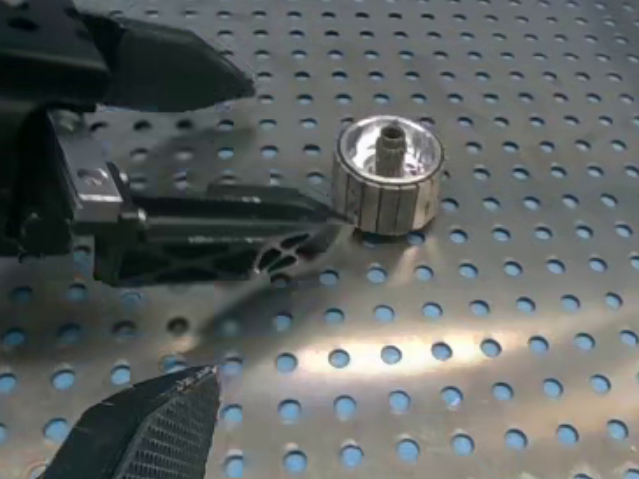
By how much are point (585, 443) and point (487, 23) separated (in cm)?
22.1

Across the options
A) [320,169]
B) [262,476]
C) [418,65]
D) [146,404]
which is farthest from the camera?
[418,65]

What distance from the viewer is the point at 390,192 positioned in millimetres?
222

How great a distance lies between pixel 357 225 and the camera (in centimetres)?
23.4

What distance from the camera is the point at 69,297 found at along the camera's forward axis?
8.23 inches

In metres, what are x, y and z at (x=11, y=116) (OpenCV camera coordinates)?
(-0.069, -0.027, 0.166)

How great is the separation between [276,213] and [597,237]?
12.1cm

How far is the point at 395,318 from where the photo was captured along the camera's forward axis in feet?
0.689

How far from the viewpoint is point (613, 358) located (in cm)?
20.5

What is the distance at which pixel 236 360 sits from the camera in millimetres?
196

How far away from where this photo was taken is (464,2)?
349mm

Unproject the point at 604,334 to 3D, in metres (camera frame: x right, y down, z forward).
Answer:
(0.090, 0.030, 0.211)

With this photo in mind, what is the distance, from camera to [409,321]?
0.686 ft

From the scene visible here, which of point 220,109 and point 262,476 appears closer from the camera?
point 262,476

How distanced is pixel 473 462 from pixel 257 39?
0.681 feet

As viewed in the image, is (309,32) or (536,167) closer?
(536,167)

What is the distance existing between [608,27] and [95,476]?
0.341 meters

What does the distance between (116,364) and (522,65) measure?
22.0 centimetres

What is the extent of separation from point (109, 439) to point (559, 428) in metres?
0.148

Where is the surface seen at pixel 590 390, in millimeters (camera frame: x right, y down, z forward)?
(80, 44, 197)

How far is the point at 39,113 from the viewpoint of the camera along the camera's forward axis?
6.68 inches

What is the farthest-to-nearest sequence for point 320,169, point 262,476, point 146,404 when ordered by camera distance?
point 320,169, point 262,476, point 146,404

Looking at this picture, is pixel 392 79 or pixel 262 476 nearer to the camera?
pixel 262 476
